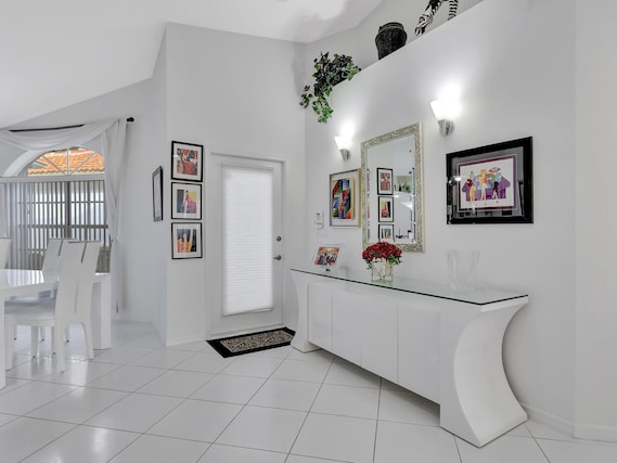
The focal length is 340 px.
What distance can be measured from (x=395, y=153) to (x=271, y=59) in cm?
208

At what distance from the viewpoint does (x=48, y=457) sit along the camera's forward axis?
1794 millimetres

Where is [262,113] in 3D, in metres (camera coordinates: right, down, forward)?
(-0.53, -1.38, 3.96)

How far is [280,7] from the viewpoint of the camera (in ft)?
11.4

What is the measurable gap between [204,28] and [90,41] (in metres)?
1.14

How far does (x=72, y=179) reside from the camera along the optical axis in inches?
193

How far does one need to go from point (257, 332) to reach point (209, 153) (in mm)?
2094

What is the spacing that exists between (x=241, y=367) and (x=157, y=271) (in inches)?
65.9

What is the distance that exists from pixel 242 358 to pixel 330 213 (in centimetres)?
174

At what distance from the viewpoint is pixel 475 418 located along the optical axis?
187 cm

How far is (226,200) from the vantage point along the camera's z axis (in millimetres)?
3828

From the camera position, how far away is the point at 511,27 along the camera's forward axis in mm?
2102

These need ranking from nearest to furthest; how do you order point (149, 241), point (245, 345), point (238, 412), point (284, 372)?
point (238, 412) < point (284, 372) < point (245, 345) < point (149, 241)

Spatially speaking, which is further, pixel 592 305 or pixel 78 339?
pixel 78 339

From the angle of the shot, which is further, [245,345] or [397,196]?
[245,345]

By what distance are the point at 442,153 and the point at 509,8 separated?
0.97 metres

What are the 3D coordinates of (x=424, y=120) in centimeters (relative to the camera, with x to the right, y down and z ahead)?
(94, -89, 270)

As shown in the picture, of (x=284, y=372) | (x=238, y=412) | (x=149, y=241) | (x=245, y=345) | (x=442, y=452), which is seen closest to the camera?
(x=442, y=452)

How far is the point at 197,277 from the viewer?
367cm

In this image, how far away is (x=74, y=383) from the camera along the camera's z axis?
2681mm

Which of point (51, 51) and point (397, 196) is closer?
point (397, 196)

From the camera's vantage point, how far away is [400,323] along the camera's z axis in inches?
90.6

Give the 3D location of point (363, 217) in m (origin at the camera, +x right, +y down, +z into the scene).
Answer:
(0.55, -0.14, 3.31)
